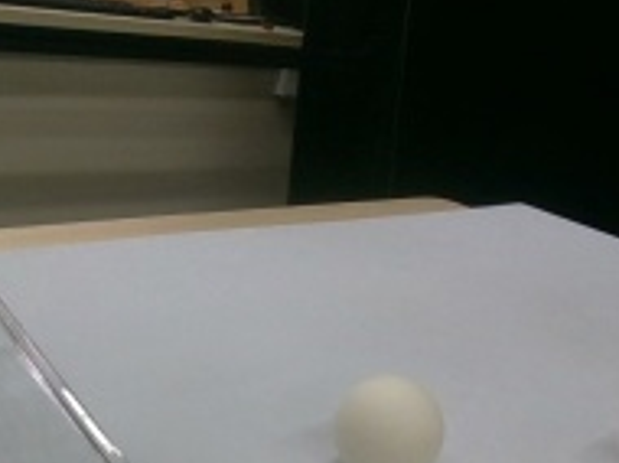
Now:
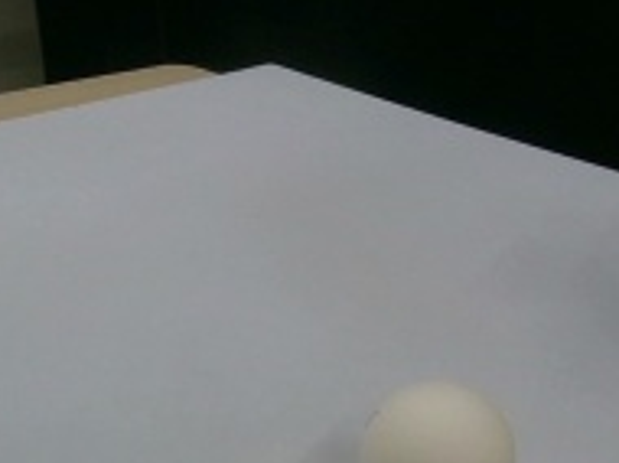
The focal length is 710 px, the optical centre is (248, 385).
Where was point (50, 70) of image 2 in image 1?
[291, 197]
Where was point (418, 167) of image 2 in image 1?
out of view
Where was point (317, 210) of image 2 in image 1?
[573, 307]
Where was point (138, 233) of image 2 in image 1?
[440, 303]
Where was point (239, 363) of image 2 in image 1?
[529, 389]
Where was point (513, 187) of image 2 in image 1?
out of view
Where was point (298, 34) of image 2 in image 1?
[523, 185]
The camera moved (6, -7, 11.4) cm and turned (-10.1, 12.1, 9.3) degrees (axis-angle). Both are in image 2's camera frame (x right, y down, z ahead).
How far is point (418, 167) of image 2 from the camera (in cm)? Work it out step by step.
Match in image 1: out of view, so can't triangulate
Depth ~ 42.0 cm
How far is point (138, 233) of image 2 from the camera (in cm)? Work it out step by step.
Match in image 1: (440, 303)
Lens distortion: small
Without the rotation = (440, 303) rotated by (10.1, -12.1, -9.3) degrees = (264, 159)
Shift in x = 264 - 138 = 126 px
Pixels from centre = 264 - 248 = 16 px
Depth = (focal length * move right - pixels from centre * move ahead) / shift = (710 * 6 - 16 * 11.4) / 126 = (4260 - 182.4) / 126 = 4077.6 / 126 = 32.4 cm
